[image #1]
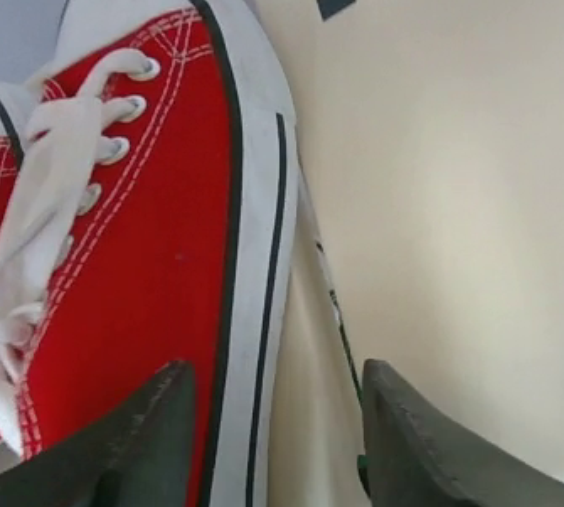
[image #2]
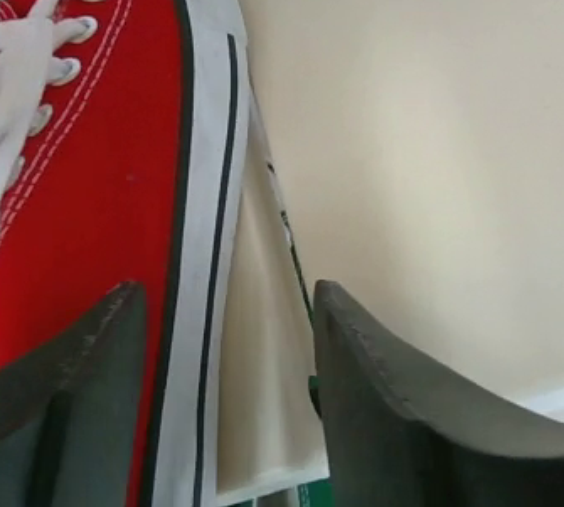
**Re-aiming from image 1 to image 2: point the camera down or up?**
down

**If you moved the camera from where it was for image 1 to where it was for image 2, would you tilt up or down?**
down

